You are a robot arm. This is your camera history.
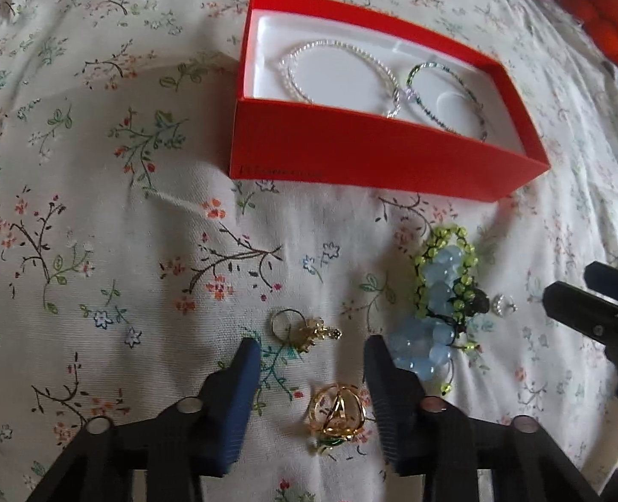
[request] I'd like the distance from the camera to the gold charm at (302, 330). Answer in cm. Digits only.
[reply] 14.1
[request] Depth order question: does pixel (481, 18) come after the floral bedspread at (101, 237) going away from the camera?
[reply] yes
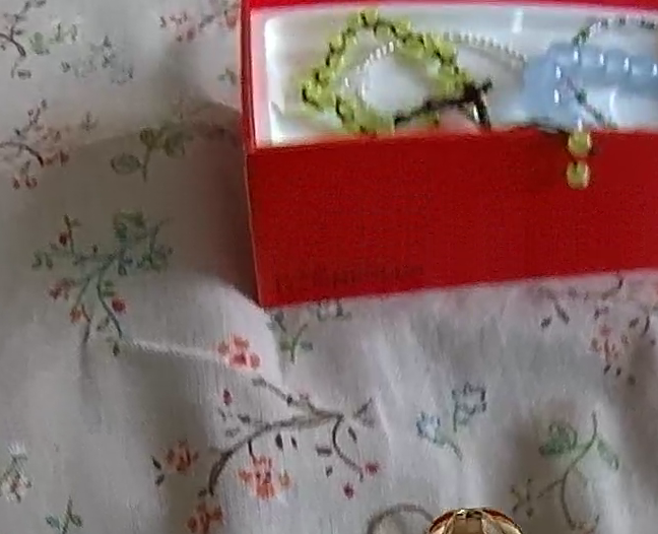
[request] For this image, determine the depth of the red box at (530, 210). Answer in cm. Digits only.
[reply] 19.2
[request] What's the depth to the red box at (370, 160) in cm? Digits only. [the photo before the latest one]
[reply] 14.0
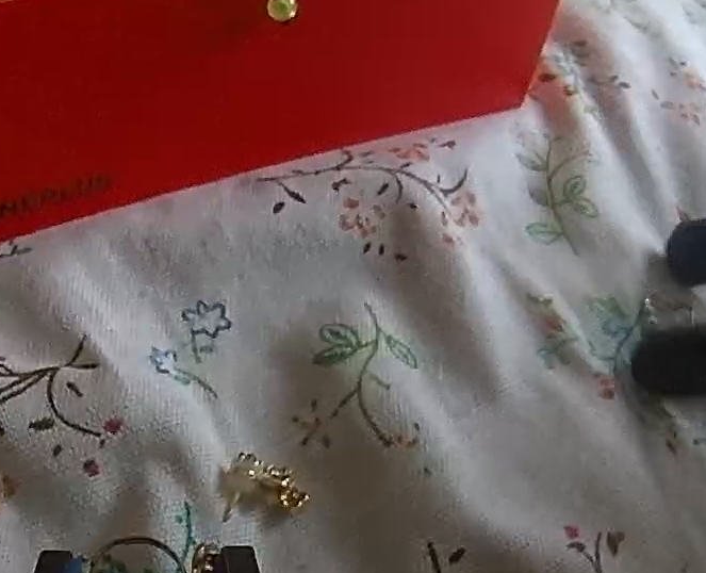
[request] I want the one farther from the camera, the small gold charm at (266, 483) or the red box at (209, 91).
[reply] red box
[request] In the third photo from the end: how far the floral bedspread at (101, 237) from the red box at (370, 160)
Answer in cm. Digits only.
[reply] 13.3
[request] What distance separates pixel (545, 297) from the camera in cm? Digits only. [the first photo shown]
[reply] 12.0
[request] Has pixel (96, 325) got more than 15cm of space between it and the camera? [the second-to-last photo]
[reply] yes
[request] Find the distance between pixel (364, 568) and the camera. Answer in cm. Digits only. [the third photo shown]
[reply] 12.8
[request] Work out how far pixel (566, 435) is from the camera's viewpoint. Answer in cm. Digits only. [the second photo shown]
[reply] 18.4
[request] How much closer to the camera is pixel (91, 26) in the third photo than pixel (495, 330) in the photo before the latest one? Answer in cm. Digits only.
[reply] 7.0
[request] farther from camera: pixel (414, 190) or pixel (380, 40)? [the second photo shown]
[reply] pixel (380, 40)
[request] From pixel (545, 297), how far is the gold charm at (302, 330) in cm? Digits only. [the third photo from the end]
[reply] 12.2
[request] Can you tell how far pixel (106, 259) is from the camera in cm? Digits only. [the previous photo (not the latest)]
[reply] 22.0
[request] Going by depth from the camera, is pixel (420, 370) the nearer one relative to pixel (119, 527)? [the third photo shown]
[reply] no
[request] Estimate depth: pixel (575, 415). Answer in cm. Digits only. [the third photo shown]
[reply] 15.9
